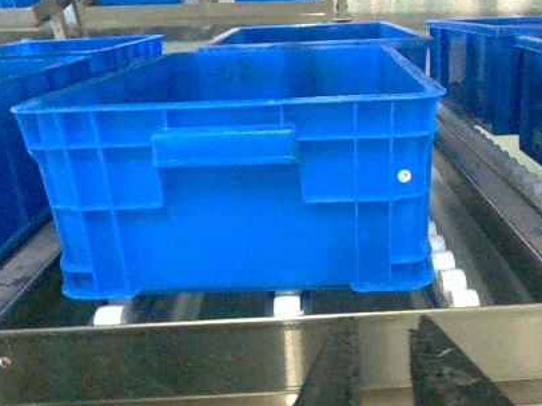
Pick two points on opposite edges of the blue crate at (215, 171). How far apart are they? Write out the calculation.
Real span ≈ 29.6 cm
Opposite edges: (43, 176), (430, 165)
Span in the image = √((430 - 43)² + (176 - 165)²) = 387 px
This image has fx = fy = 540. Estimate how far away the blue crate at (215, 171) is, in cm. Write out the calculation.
Depth = focal length · real span / span in the image = 540 · 29.6 / 387 = 41.3 cm
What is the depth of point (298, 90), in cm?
80.1
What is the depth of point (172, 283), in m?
0.44
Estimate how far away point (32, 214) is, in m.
0.59
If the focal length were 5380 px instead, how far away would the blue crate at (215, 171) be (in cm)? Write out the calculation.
Depth = focal length · real span / span in the image = 5380 · 29.6 / 387 = 411.5 cm
